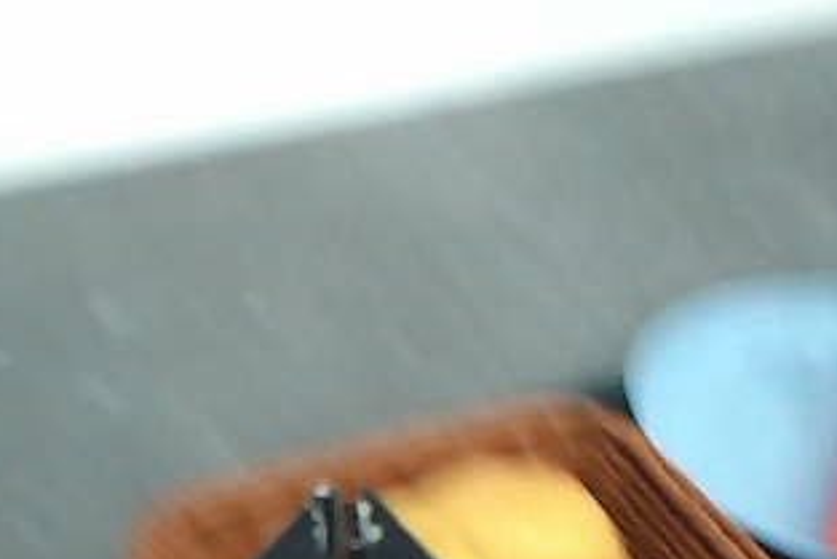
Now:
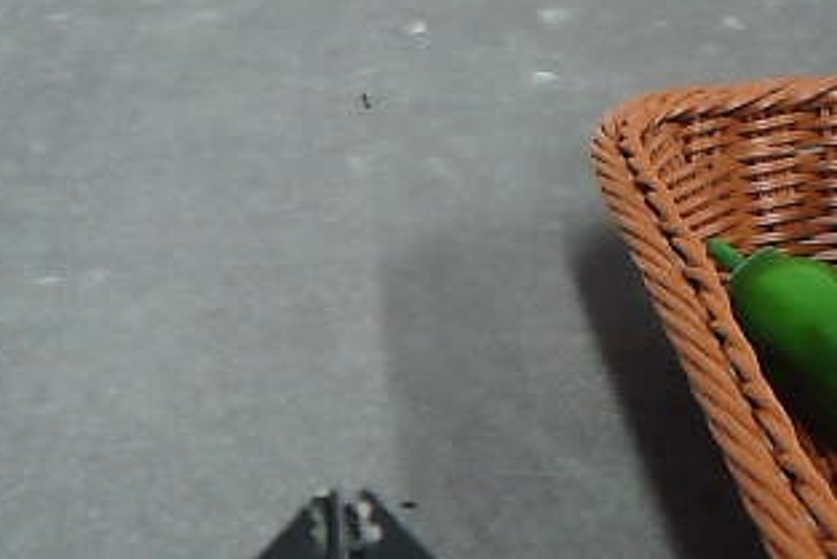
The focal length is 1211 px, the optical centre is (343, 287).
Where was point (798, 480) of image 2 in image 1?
out of view
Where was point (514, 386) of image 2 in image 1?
out of view
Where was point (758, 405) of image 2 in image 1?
out of view
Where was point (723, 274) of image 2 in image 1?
out of view
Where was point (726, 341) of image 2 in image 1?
out of view
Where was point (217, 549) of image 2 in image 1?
out of view
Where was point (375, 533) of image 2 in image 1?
on the gripper
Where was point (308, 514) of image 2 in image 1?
on the gripper
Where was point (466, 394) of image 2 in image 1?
out of view
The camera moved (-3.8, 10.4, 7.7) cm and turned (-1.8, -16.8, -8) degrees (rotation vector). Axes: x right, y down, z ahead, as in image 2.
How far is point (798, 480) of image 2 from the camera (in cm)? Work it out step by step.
In image 1: out of view, so can't triangulate
Estimated depth ≈ 22.6 cm
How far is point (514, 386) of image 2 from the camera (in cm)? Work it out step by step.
In image 1: out of view, so can't triangulate
Estimated depth ≈ 33.9 cm
